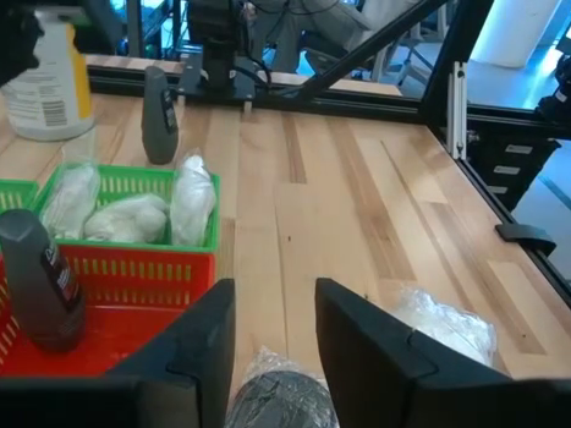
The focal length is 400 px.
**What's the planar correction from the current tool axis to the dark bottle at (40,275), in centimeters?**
left: 13.1 centimeters, down: 5.3 centimeters

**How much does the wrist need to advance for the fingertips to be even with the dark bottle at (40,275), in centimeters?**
11.2 centimeters

